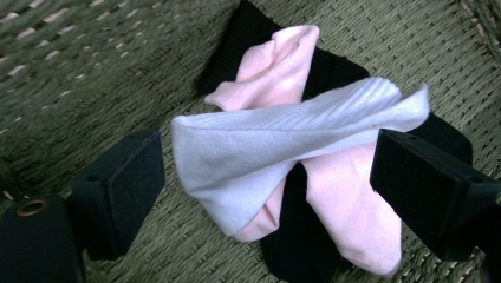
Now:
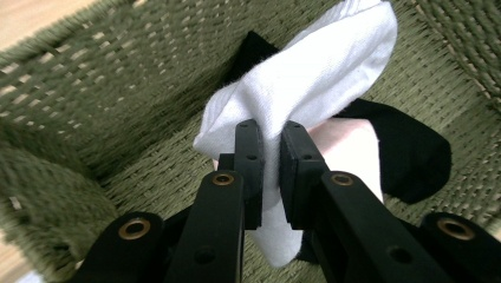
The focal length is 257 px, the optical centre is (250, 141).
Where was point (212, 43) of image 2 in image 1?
[192, 12]
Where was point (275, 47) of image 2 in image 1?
[275, 23]
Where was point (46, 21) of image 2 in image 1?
out of view
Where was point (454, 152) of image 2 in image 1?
[474, 152]
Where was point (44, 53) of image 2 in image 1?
out of view
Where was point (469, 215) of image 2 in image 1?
hidden
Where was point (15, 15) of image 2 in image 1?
out of view
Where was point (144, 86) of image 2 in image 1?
[100, 75]
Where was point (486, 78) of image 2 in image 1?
out of view
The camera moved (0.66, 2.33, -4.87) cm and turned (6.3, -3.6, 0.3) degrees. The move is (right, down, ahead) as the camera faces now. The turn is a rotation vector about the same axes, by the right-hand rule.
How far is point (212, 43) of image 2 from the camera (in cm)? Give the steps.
In image 1: (192, 12)
Lens distortion: small
Corrected for the turn = (192, 12) rotated by (-6.3, 3.6, -0.3) degrees = (210, 47)
Shift in y = 47 - 43 = 4 px, too small to triangulate
Depth ≈ 22.6 cm
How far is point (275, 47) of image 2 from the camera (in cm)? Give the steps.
In image 1: (275, 23)
Lens distortion: small
Corrected for the turn = (275, 23) rotated by (-6.3, 3.6, -0.3) degrees = (289, 55)
Shift in x = 289 - 275 = 14 px
Pixels from centre = 289 - 250 = 39 px
Depth = (focal length · move right - pixels from centre · move ahead) / shift = (257 · 0.66 - 39 · (-4.87)) / 14 = (169.62 - (-189.93)) / 14 = 359.55 / 14 = 25.7 cm
